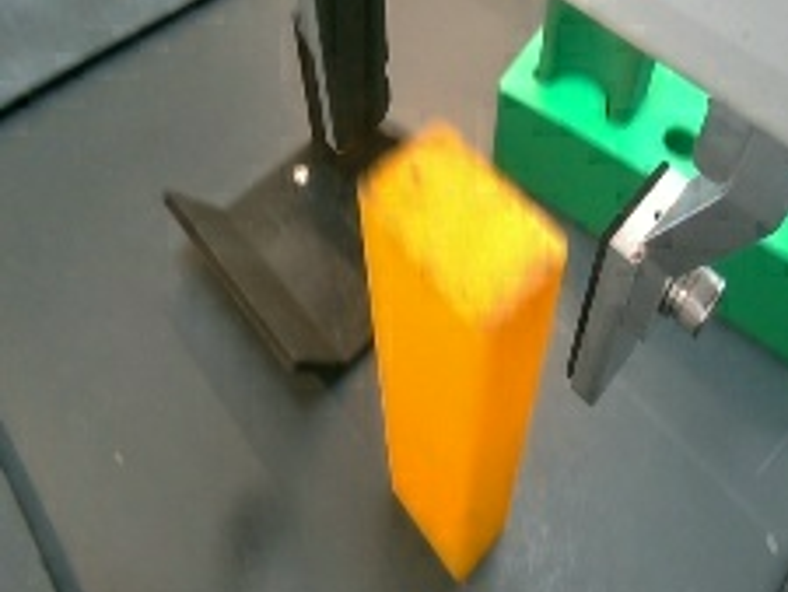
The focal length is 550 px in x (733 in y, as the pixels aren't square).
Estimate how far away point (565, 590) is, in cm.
24.8
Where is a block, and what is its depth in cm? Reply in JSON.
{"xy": [464, 271], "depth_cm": 13.4}
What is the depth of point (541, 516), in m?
0.262
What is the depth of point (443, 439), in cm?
18.0
